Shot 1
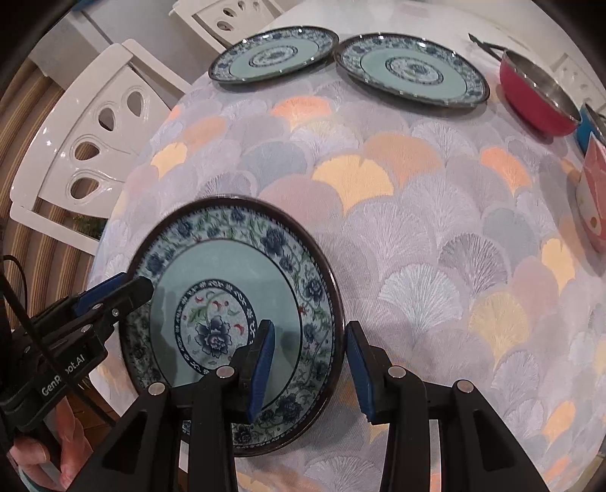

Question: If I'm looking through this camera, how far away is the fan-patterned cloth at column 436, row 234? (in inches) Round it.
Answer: 5

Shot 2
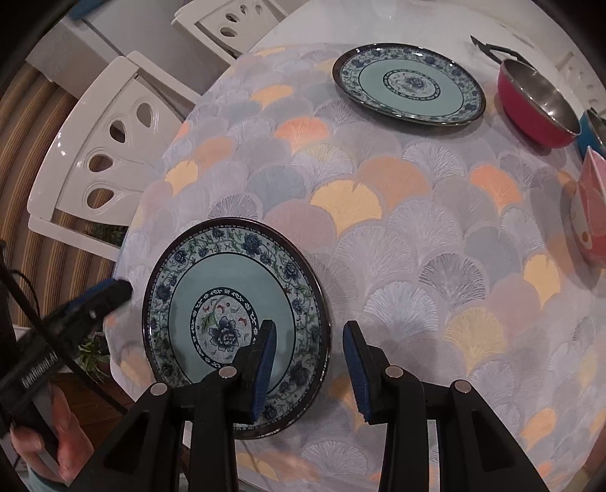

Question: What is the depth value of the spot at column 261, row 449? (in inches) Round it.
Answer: 6

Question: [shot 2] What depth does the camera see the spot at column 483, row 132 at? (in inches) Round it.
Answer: 6

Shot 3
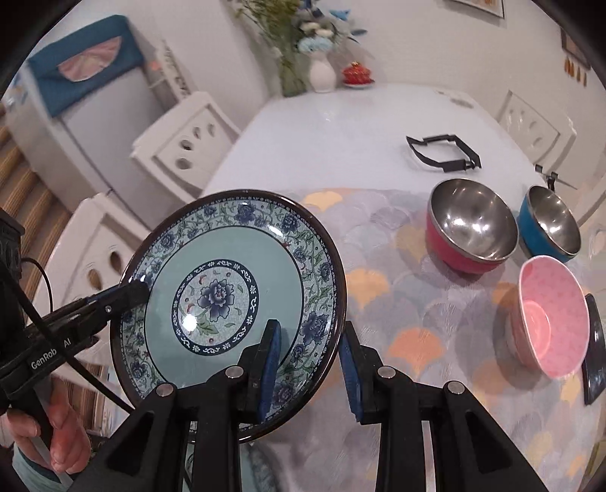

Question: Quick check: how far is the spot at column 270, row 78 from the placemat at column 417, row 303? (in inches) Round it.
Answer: 35

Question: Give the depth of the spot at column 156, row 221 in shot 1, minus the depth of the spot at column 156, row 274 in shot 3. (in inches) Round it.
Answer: 1

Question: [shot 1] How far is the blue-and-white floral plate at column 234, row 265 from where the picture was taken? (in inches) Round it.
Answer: 5

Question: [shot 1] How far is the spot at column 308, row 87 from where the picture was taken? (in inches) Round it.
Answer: 7

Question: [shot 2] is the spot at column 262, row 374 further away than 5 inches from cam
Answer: No.

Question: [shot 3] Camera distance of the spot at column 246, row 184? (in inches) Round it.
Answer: 16

